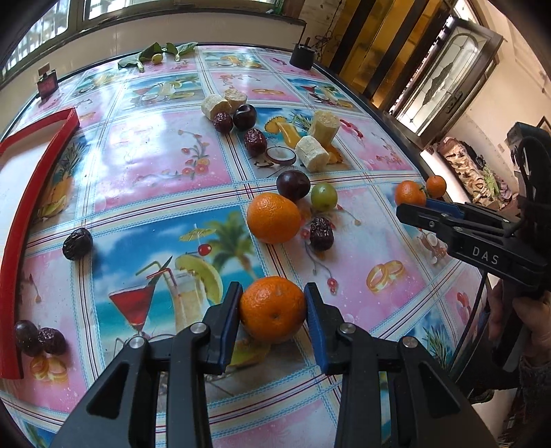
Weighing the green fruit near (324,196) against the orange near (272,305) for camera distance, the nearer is the orange.
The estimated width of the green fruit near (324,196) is 2.2 cm.
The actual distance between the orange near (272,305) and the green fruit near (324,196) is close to 9.8 cm.
